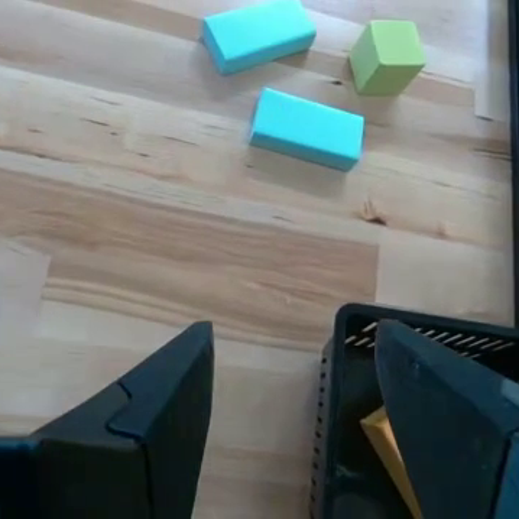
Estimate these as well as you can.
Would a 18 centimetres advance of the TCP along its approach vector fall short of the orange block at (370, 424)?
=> No
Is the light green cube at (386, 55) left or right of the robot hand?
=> right
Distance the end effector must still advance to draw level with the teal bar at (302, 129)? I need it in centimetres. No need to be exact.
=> 17
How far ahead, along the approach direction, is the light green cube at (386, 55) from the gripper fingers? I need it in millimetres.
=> 195
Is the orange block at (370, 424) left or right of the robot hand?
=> right
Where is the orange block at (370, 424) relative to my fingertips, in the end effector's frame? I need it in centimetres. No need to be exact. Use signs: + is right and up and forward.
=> 4, -10, 9
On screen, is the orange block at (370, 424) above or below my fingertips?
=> Below
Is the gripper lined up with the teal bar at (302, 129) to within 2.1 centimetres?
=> No
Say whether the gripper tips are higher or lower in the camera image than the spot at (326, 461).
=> Higher
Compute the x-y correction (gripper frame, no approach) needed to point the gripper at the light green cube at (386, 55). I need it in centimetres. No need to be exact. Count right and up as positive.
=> 6, 7
